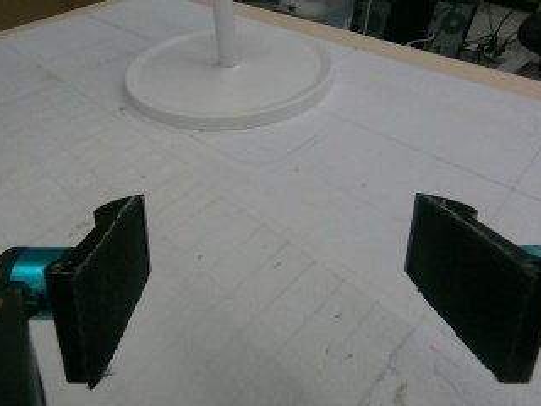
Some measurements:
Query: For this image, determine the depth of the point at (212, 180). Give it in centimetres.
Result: 25.9 centimetres, roughly.
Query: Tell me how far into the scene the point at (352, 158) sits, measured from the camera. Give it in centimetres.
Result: Roughly 27.5 centimetres.
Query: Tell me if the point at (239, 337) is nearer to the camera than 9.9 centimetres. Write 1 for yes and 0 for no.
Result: 0
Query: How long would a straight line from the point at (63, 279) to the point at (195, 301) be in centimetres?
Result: About 13.1 centimetres apart.
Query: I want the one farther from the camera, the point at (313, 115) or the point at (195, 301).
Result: Farther: the point at (313, 115)
